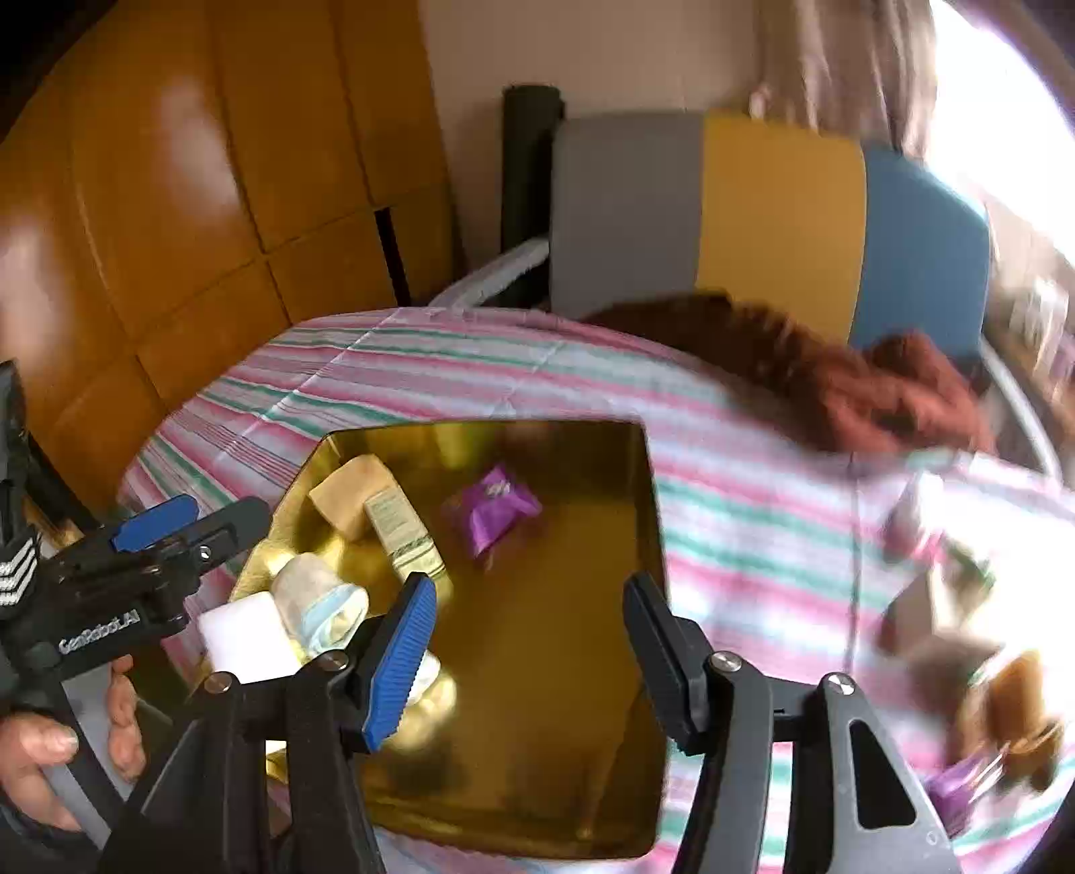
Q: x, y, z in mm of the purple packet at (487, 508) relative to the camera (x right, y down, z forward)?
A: (-28, 25, 286)
